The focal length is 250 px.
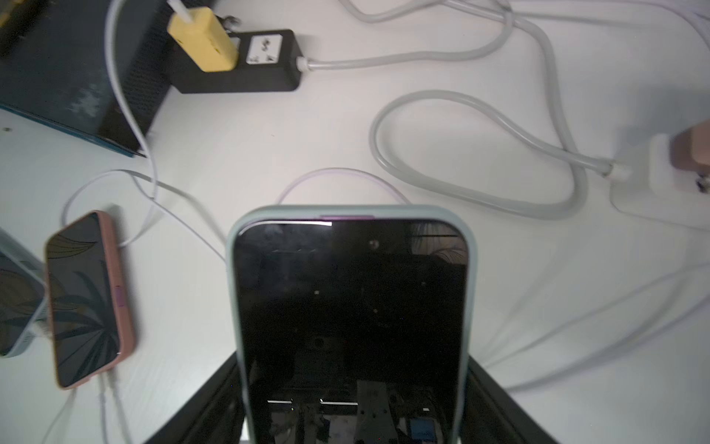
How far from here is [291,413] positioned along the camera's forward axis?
0.258ft

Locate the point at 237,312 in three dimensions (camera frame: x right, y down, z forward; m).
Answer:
(-0.033, 0.026, 0.075)

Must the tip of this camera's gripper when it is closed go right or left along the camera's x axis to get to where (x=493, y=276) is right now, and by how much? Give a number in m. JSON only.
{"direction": "right", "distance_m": 0.118}

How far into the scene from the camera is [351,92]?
272mm

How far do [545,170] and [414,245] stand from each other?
22.1 cm

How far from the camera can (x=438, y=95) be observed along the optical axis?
253mm

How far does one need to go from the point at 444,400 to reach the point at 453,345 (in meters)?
0.016

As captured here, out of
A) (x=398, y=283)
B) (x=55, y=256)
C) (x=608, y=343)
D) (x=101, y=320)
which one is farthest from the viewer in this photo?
(x=55, y=256)

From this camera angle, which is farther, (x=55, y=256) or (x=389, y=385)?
(x=55, y=256)

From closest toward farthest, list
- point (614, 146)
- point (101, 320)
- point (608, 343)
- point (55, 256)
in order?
point (608, 343) → point (614, 146) → point (101, 320) → point (55, 256)

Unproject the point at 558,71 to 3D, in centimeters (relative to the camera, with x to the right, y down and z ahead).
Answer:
(20.2, -13.1, 23.9)

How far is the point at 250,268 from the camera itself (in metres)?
0.072

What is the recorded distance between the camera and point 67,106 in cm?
26.8

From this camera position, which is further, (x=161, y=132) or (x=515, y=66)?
(x=161, y=132)

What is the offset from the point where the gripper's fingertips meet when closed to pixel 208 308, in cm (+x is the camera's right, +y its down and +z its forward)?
(-13.4, 2.9, 14.1)

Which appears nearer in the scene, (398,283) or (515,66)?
(398,283)

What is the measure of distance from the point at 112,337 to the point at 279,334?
0.260m

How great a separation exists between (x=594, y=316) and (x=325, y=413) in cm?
22.0

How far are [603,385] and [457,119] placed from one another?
0.735 ft

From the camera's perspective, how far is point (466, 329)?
0.073 metres

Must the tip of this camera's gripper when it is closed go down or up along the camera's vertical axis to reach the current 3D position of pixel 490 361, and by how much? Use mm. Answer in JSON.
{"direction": "down", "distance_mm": 51}

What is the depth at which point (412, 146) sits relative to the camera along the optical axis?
0.244 m

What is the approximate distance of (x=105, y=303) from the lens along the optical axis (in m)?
0.240

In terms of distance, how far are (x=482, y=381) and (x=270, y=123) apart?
0.280 meters

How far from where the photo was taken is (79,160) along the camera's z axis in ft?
1.008

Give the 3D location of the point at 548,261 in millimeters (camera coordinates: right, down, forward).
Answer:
(161, 32, 201)

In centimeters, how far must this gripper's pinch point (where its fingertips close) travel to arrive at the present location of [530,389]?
17.0
